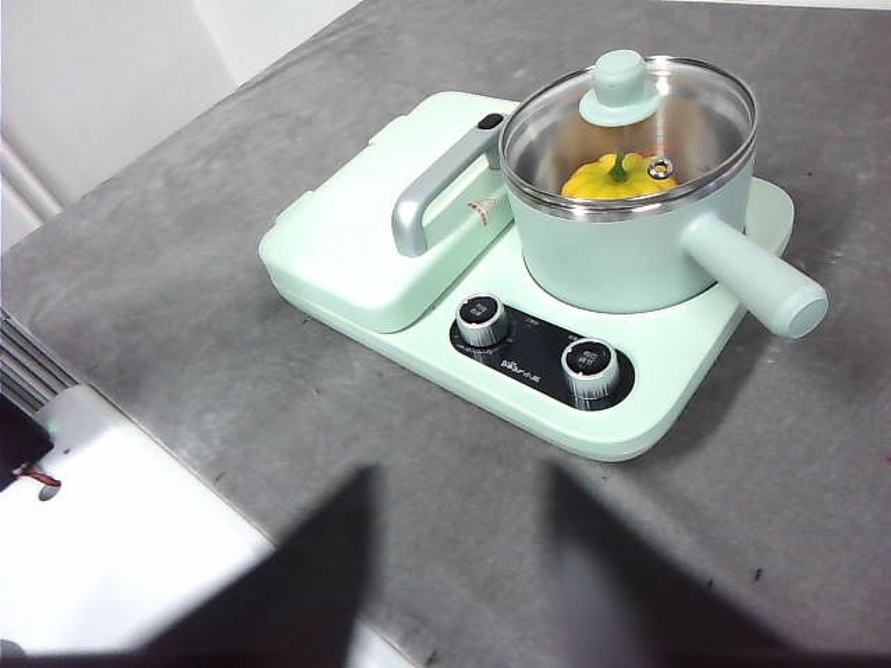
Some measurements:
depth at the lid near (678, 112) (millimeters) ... 403
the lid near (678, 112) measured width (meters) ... 0.096
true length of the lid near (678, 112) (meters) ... 0.151
